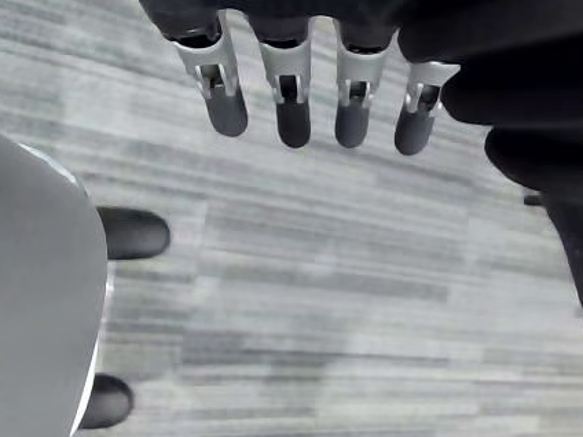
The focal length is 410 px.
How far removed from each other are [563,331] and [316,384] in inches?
21.49

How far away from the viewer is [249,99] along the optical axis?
602 mm

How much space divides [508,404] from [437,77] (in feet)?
2.831

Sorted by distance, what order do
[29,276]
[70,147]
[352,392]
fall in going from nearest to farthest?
[29,276], [70,147], [352,392]

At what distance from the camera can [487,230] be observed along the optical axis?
748 millimetres

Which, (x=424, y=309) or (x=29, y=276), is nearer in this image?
(x=29, y=276)

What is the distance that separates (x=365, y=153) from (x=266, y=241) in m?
0.212

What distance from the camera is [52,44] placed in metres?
0.535

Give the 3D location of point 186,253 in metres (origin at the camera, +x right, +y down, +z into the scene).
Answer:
(-0.146, 0.049, 0.598)

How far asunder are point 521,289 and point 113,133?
29.75 inches

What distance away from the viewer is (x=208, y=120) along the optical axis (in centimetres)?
59.3

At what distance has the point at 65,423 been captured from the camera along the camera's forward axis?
0.139 metres

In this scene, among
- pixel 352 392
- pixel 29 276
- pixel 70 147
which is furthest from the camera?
pixel 352 392

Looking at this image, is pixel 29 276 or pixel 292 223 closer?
pixel 29 276

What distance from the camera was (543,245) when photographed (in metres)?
0.791

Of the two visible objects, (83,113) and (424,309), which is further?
(424,309)

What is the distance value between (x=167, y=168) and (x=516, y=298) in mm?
675

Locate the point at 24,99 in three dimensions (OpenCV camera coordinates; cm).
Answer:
(-32.1, -14.4, 53.6)

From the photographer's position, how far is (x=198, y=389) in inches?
24.03

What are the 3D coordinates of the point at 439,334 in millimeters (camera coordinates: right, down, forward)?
(267, 210, 730)

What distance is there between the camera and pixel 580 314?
2.729ft

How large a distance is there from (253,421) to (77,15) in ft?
1.961

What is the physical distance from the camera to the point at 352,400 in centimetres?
68.5
